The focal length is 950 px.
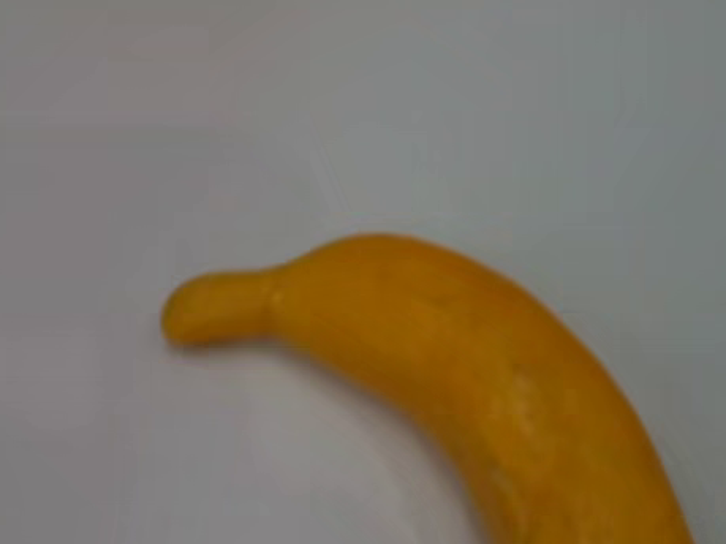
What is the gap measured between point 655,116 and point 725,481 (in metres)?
0.118

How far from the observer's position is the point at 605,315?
0.929 ft

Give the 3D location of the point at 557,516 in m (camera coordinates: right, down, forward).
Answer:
(0.044, 0.056, 0.216)

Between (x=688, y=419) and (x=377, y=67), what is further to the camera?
(x=377, y=67)

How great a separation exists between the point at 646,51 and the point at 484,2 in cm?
5.7

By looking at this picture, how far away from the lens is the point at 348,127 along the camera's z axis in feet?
1.017

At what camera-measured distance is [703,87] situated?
312 millimetres

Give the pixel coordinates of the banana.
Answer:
(522, 415)

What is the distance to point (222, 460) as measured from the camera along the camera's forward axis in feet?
0.908

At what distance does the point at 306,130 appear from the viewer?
31.1 cm

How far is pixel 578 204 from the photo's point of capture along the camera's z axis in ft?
0.967

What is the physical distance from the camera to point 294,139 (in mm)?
311

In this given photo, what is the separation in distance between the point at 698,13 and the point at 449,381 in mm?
171

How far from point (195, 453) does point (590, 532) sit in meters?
0.120

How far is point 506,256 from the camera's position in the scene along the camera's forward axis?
0.291m

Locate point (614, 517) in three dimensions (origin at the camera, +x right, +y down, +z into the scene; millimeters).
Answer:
(56, 55, 211)
